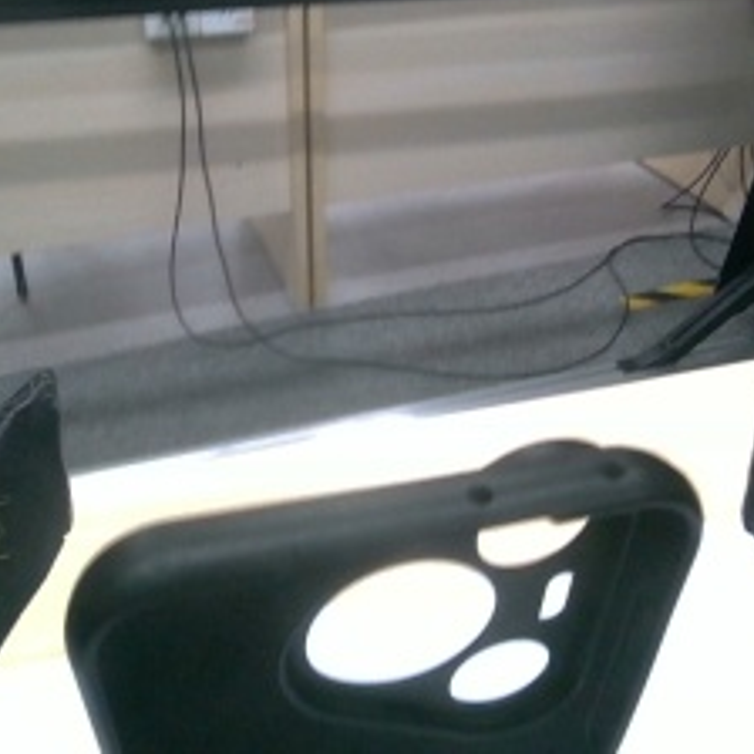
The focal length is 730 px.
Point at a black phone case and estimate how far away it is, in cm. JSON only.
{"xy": [196, 600], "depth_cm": 8.2}
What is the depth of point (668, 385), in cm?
38.8
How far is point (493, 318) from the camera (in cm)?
163.0
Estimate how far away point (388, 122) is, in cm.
138.8
